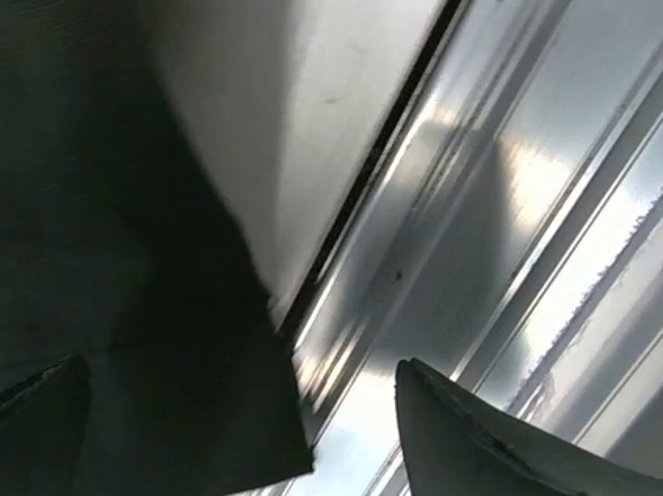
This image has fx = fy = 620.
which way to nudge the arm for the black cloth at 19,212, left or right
The answer is left.
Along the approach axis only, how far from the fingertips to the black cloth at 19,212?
Roughly 3.4 centimeters ahead of the tips.
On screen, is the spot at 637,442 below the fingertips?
Yes.
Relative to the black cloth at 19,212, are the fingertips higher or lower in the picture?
In the picture, the fingertips appear lower than the black cloth at 19,212.
